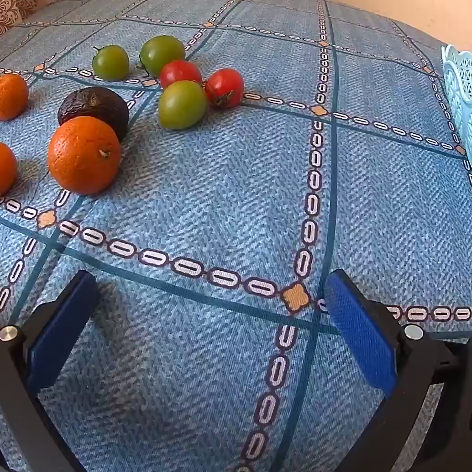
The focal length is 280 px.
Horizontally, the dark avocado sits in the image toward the left.
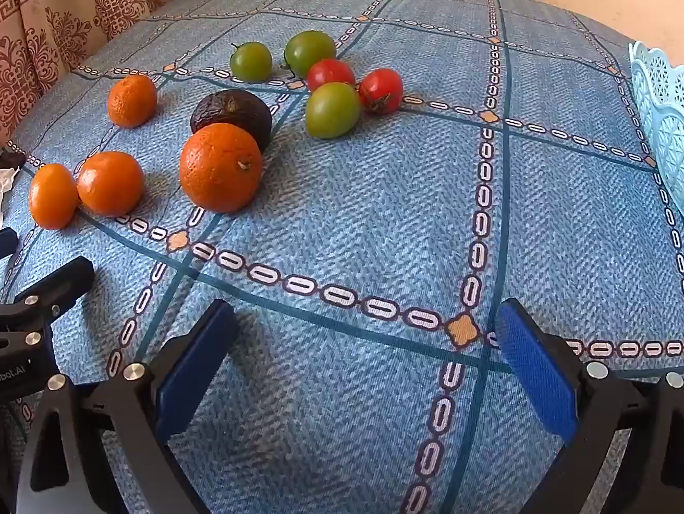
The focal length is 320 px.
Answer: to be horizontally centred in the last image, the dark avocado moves right.
